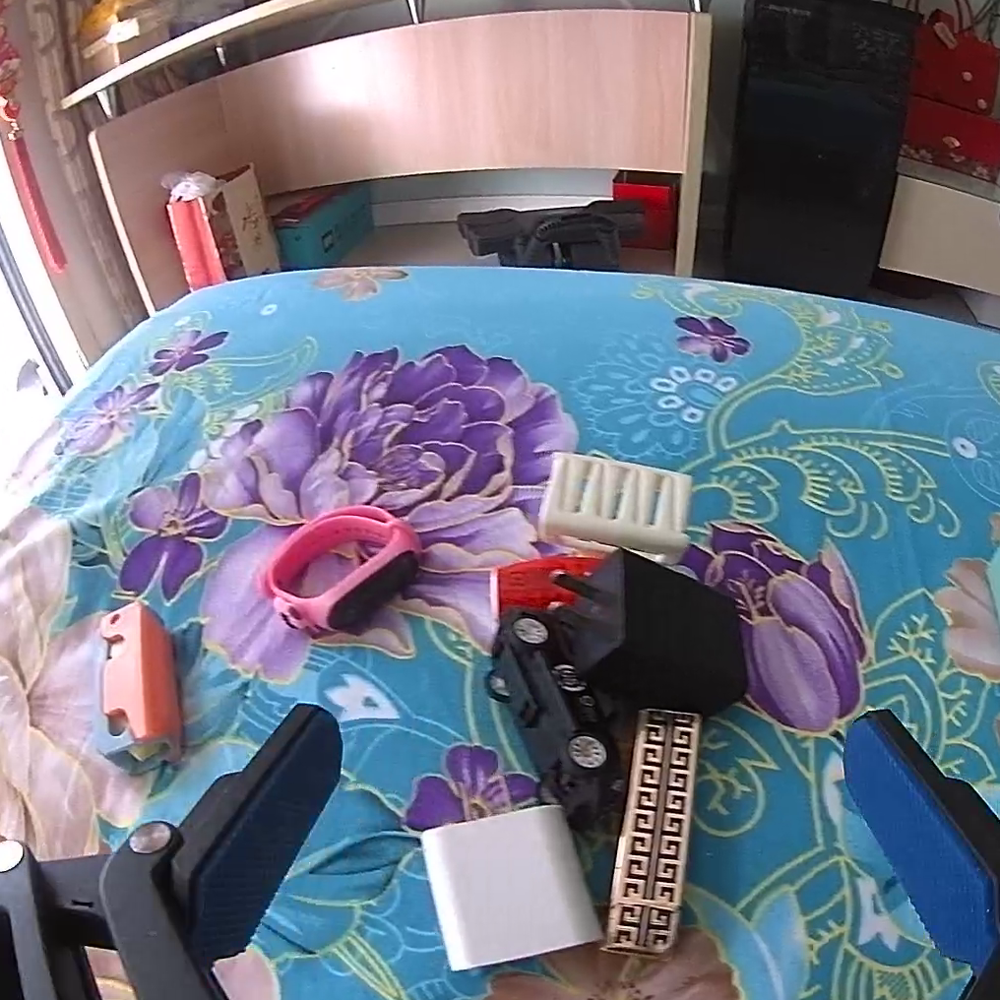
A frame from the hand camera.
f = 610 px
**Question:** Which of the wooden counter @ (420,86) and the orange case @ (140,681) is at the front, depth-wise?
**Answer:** the orange case

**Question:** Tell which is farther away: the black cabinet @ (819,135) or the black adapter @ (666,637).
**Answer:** the black cabinet

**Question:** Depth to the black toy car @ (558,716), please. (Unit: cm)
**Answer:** roughly 17.3 centimetres

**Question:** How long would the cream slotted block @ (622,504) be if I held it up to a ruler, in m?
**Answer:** roughly 0.049 metres

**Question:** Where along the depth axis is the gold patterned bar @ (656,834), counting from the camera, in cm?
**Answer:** roughly 16.1 centimetres

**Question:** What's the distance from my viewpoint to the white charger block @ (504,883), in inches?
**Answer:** roughly 5.6 inches

